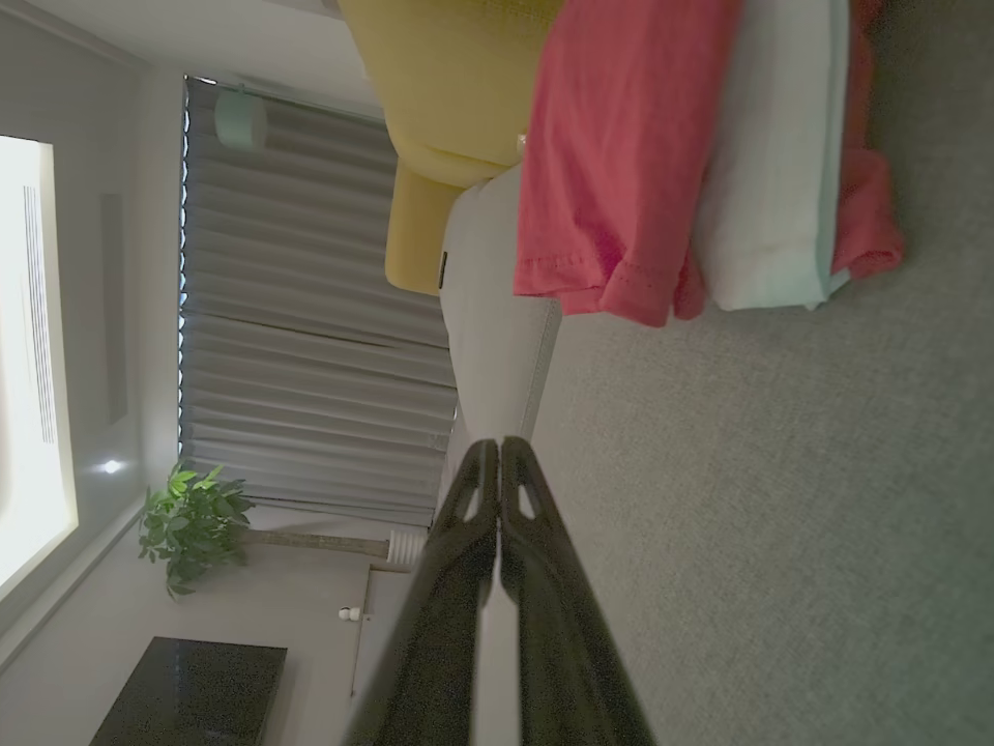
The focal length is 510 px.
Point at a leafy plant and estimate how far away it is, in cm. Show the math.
Position in the image: (192, 524)
Edges: (186, 594), (199, 476)
Apparent size = √((199 − 186)² + (594 − 476)²) = 119 px
Actual size ≈ 75.9 cm
Depth = focal length × actual size ÷ apparent size = 510 × 75.9 ÷ 119 = 325.3 cm
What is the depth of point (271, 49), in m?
2.04
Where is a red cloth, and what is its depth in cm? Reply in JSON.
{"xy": [634, 60], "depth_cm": 15.6}
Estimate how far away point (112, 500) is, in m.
3.64
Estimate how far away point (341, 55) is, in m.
1.92
